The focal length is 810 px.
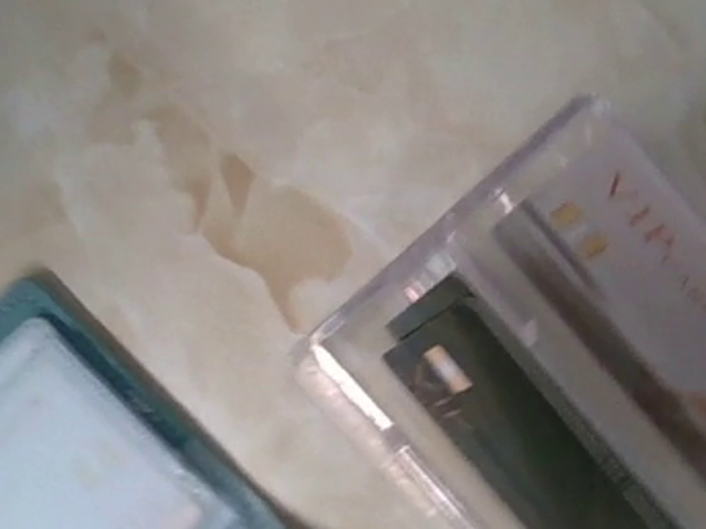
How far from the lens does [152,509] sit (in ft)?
0.64

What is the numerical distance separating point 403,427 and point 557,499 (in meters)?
0.05

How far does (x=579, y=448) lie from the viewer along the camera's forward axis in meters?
0.14

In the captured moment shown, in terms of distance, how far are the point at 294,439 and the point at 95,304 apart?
60mm

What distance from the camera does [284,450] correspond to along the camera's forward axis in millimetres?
202

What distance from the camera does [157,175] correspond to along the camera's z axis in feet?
0.67

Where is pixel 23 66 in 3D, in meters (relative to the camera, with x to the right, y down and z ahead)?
(-0.080, -0.048, 0.208)

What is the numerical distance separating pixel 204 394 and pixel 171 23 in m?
0.09

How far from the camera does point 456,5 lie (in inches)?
7.70

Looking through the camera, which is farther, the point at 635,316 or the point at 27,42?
the point at 27,42

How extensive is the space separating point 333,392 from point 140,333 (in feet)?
0.17

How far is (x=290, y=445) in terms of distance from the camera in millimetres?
201

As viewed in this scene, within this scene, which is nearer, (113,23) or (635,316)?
(635,316)

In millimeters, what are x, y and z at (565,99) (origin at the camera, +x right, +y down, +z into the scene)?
(50, -39, 193)

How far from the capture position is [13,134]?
209mm

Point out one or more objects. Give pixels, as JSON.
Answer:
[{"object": "clear plastic box", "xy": [653, 462]}]

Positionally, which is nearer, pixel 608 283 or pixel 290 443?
pixel 608 283

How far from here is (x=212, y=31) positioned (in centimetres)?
20.3
